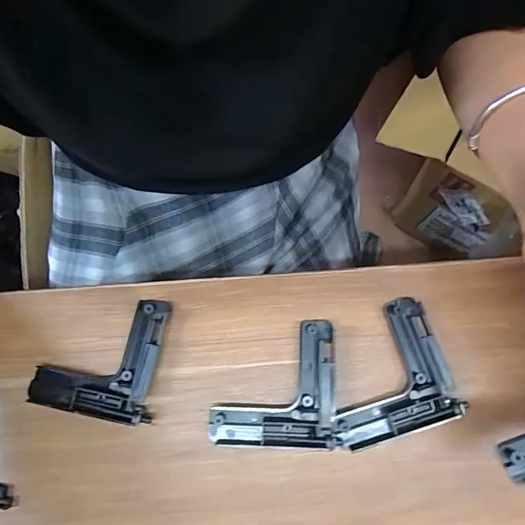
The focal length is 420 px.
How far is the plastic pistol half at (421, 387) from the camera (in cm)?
25.4
